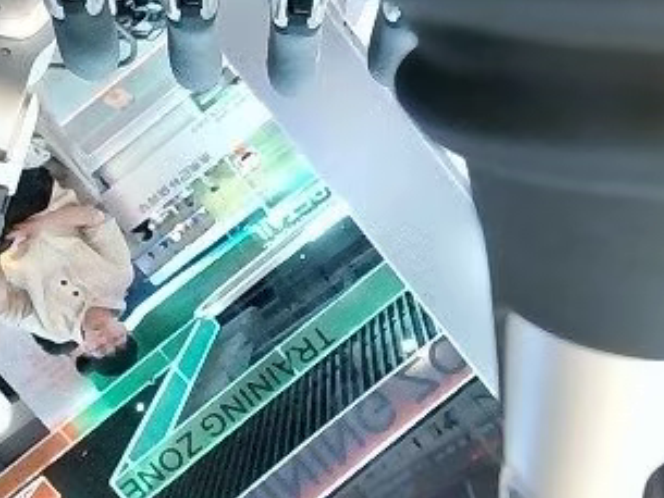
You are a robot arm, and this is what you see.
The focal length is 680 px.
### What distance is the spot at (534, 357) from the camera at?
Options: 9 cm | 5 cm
9 cm

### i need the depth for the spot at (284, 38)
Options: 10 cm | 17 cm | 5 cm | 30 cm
17 cm

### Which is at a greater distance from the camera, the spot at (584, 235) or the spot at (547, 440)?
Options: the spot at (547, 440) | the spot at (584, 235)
the spot at (547, 440)

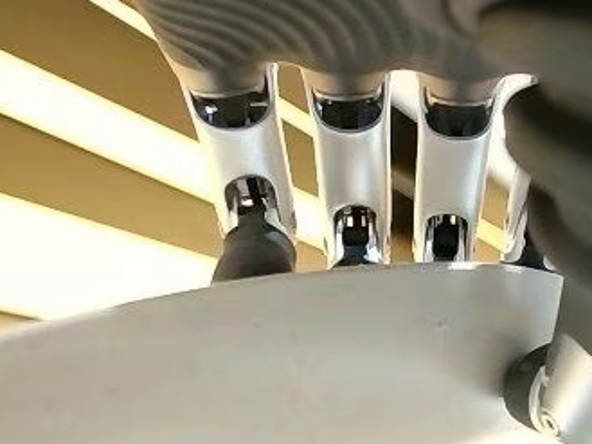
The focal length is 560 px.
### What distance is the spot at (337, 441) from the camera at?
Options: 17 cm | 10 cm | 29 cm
10 cm

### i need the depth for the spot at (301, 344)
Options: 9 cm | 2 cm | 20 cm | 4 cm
9 cm

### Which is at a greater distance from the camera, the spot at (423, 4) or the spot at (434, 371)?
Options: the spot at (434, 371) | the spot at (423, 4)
the spot at (434, 371)

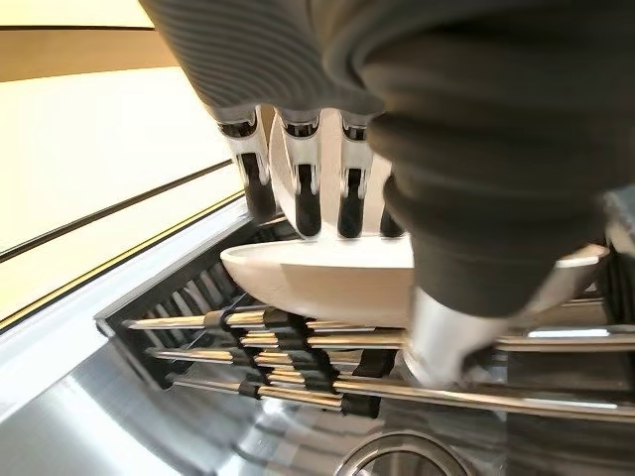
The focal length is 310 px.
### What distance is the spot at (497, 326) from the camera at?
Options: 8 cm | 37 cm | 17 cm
8 cm

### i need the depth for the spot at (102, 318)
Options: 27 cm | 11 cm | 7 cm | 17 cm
27 cm

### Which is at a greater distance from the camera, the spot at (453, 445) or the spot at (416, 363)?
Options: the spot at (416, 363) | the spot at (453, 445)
the spot at (453, 445)

